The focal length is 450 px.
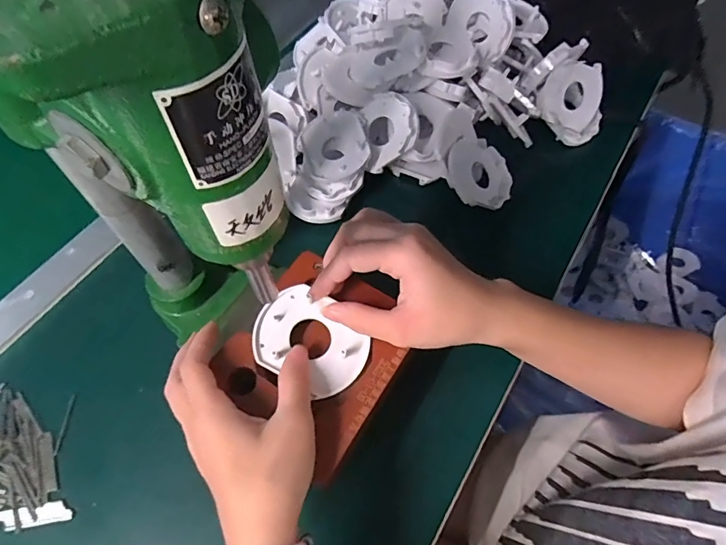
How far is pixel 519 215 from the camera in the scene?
525 mm

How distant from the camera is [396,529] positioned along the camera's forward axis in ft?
0.979

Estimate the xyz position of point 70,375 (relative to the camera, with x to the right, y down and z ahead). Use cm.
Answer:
(-22.5, 7.9, 34.7)

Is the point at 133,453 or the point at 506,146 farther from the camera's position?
the point at 506,146

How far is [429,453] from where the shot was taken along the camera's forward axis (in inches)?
13.17

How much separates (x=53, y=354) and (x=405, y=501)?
11.47 inches

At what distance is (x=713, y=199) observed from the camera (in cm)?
76.3

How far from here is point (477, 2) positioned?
16.44 inches

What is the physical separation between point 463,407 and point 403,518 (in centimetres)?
9.4

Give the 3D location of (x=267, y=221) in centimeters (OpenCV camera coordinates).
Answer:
(-3.5, -1.9, 16.5)

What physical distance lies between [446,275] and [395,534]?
176 mm

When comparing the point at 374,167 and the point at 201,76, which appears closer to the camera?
the point at 201,76

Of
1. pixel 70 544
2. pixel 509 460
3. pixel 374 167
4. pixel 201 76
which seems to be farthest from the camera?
pixel 509 460

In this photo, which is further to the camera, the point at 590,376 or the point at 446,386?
the point at 446,386

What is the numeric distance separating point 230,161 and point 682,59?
579 mm

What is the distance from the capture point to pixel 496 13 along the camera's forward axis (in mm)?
410

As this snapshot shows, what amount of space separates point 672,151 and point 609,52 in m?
0.367

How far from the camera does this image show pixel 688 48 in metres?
0.502

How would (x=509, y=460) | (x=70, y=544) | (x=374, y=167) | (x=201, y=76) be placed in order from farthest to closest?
(x=509, y=460) → (x=374, y=167) → (x=70, y=544) → (x=201, y=76)

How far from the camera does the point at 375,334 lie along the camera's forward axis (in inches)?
10.60

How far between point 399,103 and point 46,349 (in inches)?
13.80

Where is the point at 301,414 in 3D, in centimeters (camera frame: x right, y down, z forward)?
(-3.3, 7.5, 24.0)

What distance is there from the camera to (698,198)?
771 mm
